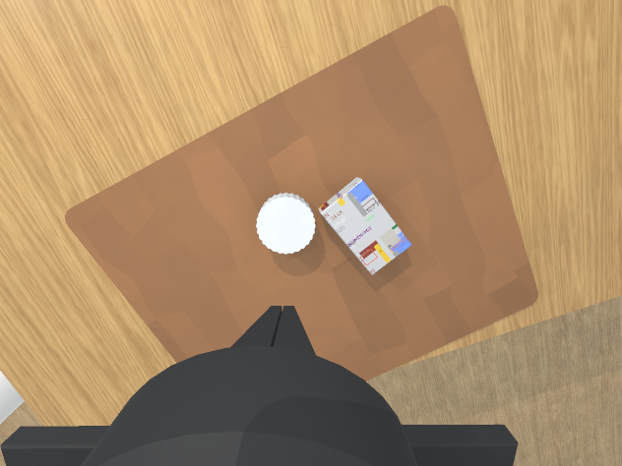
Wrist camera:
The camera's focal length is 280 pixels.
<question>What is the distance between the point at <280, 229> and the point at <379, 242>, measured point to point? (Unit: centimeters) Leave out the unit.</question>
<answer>7.6</answer>
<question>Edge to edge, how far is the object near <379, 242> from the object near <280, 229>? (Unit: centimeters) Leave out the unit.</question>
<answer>0.5</answer>
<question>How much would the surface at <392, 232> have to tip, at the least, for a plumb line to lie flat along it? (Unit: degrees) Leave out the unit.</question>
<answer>90</answer>
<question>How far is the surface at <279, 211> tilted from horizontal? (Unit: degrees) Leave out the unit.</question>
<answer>0</answer>
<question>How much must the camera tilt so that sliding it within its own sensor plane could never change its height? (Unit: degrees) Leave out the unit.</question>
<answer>17</answer>
